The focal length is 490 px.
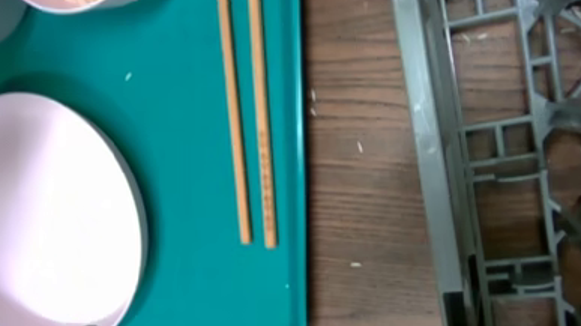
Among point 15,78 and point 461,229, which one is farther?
point 15,78

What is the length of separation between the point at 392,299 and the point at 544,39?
0.162 metres

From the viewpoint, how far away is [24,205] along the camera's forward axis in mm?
369

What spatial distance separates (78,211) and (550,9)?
0.317 metres

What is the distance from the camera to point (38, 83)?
0.354 meters

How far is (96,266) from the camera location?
0.351 meters

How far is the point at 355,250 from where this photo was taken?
0.290 m

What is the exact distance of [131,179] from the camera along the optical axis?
32.1cm

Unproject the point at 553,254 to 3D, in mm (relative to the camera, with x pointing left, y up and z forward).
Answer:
(-131, -46, 237)

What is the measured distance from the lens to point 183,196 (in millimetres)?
323

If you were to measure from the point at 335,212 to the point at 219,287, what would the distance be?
0.097 m

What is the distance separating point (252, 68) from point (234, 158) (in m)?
0.056

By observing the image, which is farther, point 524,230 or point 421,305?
point 421,305

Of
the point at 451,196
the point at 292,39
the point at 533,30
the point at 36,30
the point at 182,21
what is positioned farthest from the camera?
the point at 36,30

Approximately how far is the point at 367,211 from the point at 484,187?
0.066 meters

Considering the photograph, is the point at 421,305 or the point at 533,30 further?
the point at 421,305

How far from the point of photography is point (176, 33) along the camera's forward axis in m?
0.310

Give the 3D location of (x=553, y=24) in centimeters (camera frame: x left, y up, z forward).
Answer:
(-12.3, 6.5, 22.6)

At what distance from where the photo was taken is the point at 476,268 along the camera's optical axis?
244 mm

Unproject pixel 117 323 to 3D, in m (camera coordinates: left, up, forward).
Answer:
(0.117, -0.109, 0.330)

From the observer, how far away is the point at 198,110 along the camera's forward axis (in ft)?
1.020

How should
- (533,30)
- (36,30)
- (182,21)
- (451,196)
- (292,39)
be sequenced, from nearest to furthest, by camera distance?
(451,196)
(533,30)
(292,39)
(182,21)
(36,30)

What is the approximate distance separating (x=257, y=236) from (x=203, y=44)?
12.4cm
